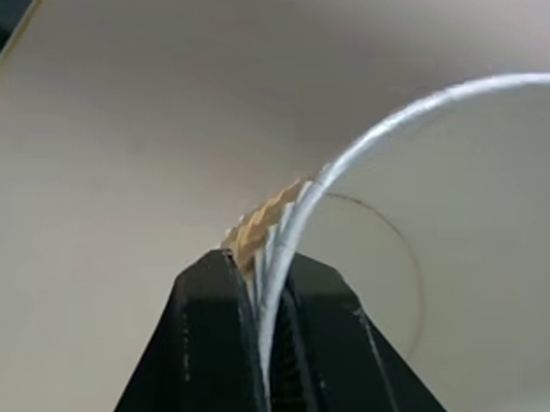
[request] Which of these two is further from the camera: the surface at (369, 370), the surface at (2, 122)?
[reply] the surface at (2, 122)
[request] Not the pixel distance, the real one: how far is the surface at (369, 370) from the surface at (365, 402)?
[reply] 0.4 centimetres
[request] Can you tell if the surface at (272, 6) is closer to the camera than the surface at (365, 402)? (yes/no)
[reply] no
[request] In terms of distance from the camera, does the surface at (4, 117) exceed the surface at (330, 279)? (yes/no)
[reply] yes
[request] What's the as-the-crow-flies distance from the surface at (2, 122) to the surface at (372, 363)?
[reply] 14.5 centimetres
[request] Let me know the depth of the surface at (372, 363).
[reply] 6.9 centimetres
